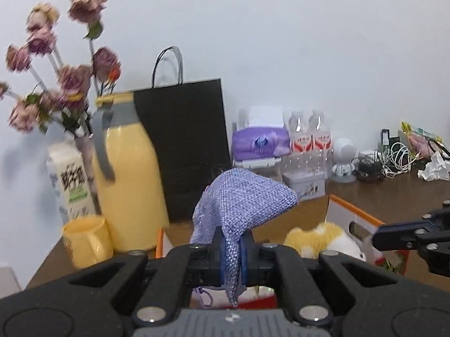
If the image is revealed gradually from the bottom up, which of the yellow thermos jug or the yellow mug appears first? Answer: the yellow mug
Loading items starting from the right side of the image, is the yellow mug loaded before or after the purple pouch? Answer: after
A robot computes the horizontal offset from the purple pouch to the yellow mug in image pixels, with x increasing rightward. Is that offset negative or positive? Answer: negative
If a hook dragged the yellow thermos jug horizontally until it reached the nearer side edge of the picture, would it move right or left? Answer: left
